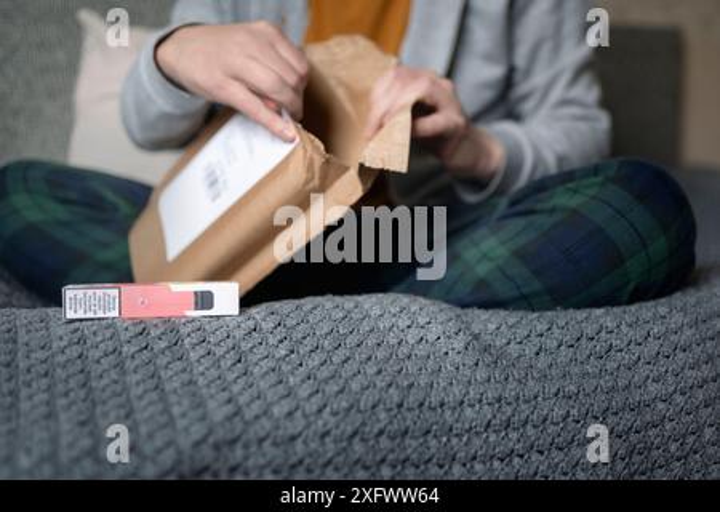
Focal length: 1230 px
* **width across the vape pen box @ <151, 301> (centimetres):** 2.4
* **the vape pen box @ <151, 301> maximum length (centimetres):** 13.0
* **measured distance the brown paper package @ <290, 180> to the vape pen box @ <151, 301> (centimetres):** 14.7
